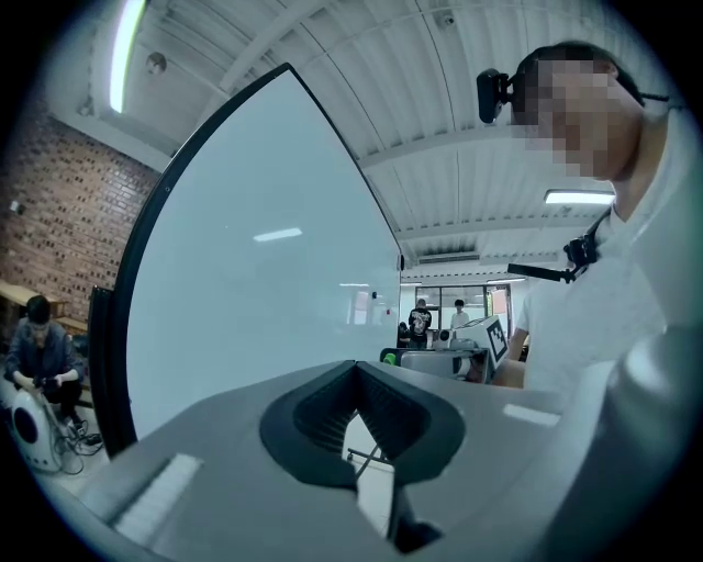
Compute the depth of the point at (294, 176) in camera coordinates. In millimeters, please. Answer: 275 mm
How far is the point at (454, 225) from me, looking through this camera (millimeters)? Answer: 3218 mm
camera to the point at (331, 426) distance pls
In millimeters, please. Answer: 75 mm
